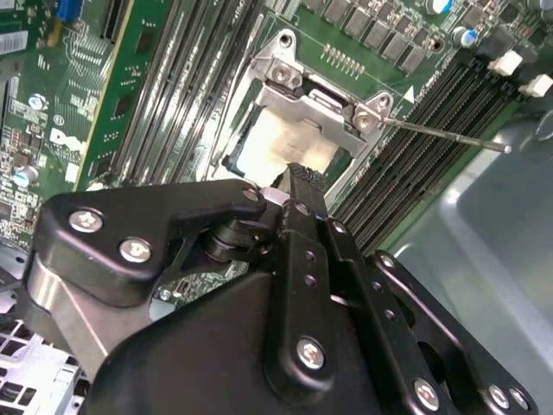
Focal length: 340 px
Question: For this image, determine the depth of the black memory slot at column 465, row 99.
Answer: Approximately 0.166 m.

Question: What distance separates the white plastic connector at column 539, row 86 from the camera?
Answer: Approximately 0.148 m.

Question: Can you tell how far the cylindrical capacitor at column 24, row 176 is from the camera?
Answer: Approximately 0.181 m.

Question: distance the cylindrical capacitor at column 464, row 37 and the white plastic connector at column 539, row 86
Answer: Approximately 0.040 m.

